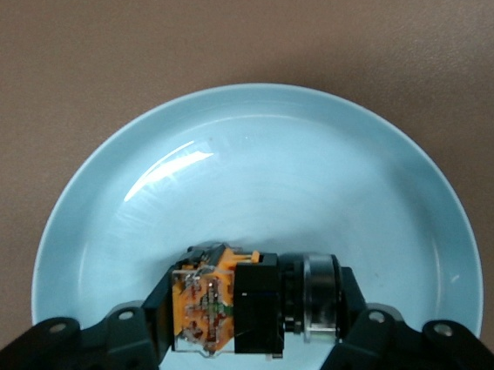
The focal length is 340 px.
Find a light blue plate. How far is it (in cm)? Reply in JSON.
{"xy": [266, 167], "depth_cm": 14.6}
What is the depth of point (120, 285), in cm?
14.7
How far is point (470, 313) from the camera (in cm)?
14.6
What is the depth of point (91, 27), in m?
0.14
